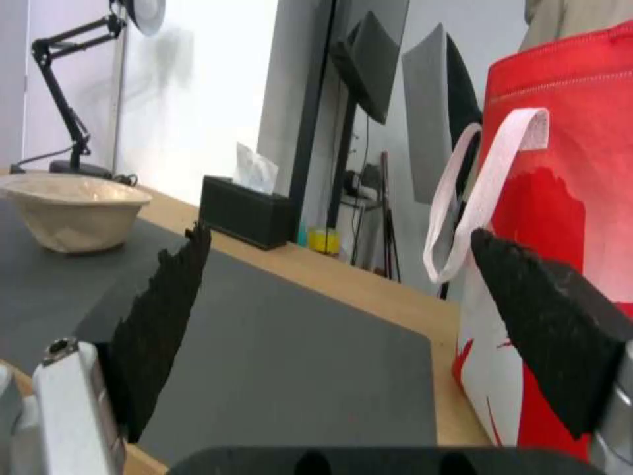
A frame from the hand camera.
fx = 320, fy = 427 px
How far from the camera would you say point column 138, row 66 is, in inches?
41.0 inches
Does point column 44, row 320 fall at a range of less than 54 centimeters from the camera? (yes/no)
Yes
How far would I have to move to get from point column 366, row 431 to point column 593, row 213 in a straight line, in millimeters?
232 millimeters
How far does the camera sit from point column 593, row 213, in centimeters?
20.1 centimeters
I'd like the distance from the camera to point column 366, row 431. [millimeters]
319 millimeters
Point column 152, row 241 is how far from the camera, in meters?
0.617 meters
